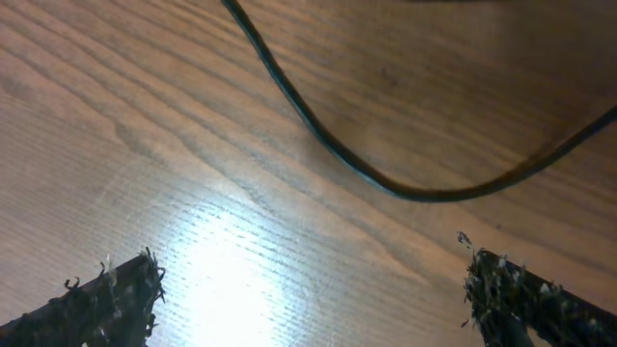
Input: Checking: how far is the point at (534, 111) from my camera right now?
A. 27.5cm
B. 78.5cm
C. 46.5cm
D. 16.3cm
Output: D. 16.3cm
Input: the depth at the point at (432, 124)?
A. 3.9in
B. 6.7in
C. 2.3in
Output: B. 6.7in
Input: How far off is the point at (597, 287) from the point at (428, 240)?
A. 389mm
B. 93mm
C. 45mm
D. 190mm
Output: B. 93mm
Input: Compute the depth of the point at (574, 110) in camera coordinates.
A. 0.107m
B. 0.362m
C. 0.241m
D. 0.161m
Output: D. 0.161m
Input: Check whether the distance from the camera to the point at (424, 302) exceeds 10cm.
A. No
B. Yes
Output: B. Yes
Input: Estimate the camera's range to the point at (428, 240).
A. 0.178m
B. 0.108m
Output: A. 0.178m
